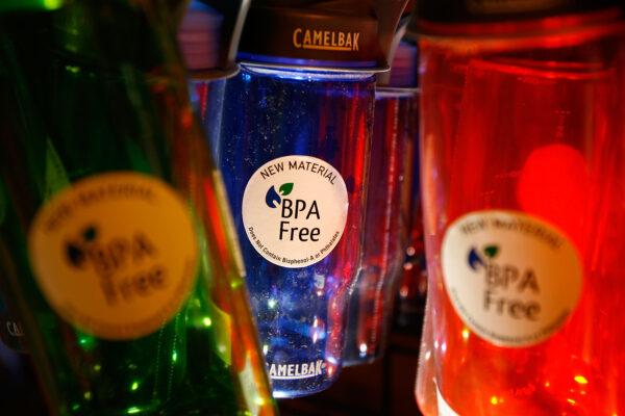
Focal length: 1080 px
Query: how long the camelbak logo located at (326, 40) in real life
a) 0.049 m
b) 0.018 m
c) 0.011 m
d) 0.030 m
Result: d
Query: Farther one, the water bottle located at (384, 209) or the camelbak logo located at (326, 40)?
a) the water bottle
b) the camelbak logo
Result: a
